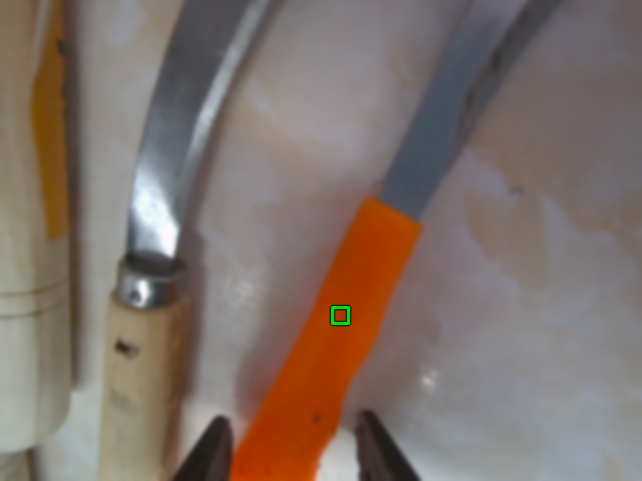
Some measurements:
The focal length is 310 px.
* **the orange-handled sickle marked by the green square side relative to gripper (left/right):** Right
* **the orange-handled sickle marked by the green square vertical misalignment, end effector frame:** Up by 4.1 cm
